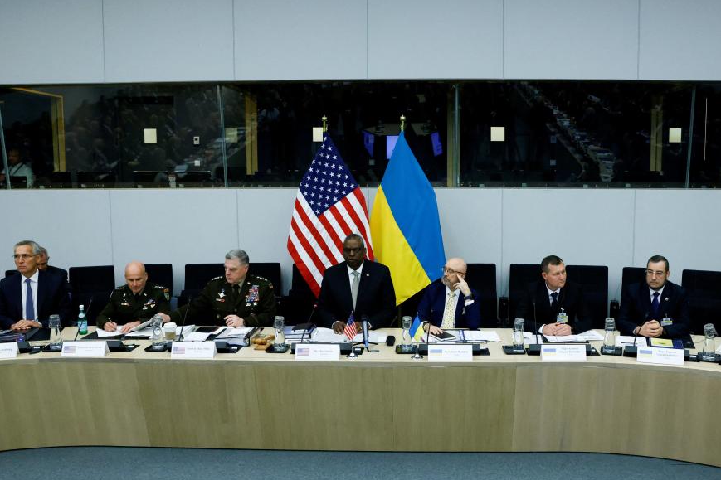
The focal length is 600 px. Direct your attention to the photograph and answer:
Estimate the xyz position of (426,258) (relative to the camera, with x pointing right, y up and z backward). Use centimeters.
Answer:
(63, -17, -572)

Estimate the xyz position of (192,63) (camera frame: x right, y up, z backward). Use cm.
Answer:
(-171, 181, -609)

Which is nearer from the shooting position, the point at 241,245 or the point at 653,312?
the point at 653,312

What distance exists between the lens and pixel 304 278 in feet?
18.8

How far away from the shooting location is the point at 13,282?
4.52m

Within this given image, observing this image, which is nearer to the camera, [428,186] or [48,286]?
[48,286]

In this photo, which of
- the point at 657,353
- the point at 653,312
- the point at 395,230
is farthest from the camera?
the point at 395,230

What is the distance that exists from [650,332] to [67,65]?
19.5 ft

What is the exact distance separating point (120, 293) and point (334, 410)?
6.52ft

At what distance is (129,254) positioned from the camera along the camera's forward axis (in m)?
6.35

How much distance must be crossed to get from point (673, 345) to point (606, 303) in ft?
6.78

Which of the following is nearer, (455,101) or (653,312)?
(653,312)

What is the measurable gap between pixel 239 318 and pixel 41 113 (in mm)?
3819

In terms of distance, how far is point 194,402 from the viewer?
3.64 metres

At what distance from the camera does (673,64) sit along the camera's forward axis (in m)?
5.90

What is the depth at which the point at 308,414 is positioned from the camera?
3613mm

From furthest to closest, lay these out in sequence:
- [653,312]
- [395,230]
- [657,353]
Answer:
1. [395,230]
2. [653,312]
3. [657,353]

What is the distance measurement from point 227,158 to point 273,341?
3.00 m

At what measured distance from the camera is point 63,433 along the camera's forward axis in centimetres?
375

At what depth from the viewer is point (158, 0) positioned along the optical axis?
19.9 feet

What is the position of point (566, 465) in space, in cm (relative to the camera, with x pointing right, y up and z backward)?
(120, -131, -349)

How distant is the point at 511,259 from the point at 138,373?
12.8ft

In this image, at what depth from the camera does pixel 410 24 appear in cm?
592
